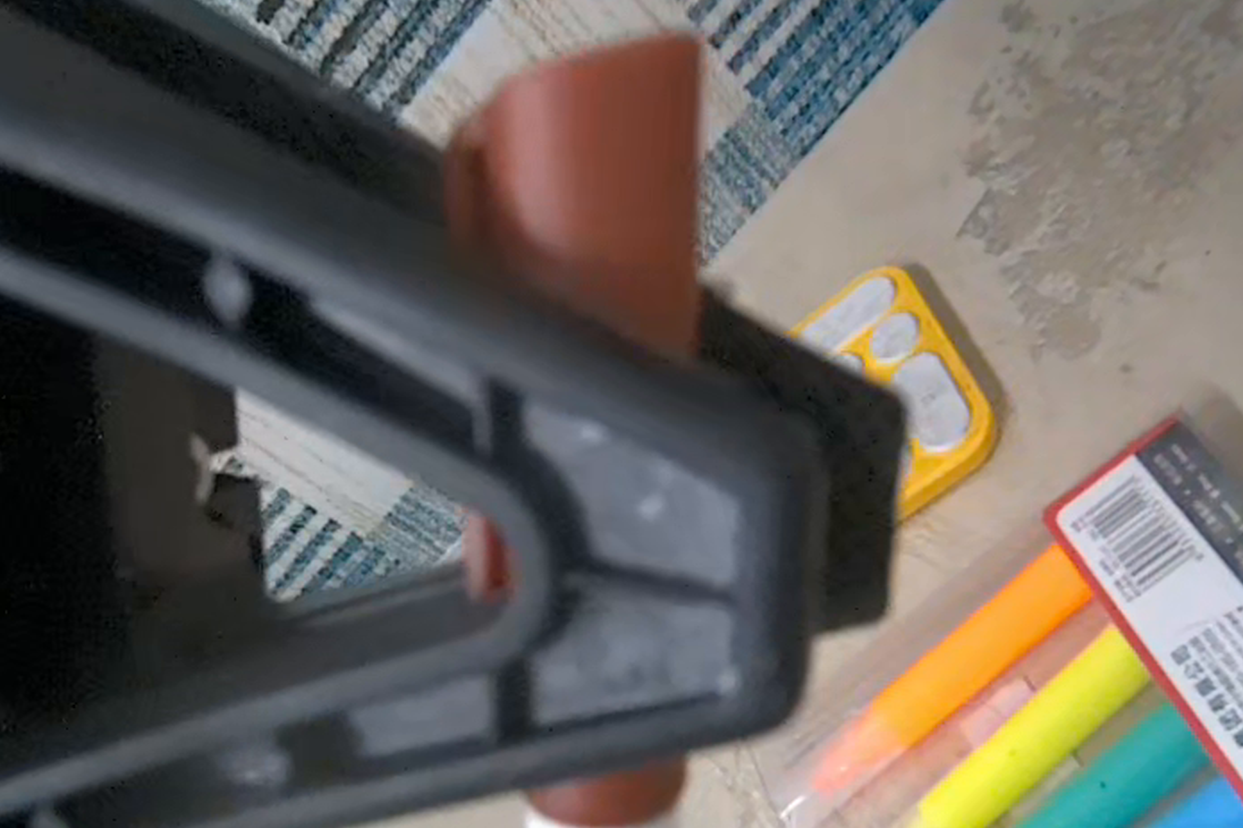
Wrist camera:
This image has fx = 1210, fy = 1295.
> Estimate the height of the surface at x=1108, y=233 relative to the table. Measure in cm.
0.0cm
